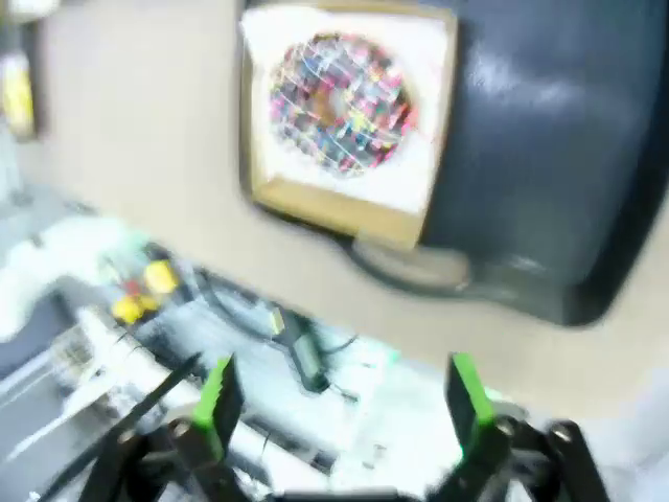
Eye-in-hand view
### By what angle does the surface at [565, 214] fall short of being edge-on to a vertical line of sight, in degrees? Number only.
89

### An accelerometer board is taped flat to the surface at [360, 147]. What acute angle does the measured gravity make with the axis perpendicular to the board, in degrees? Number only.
22

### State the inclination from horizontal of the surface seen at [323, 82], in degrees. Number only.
3

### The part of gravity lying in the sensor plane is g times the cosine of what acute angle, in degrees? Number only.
50

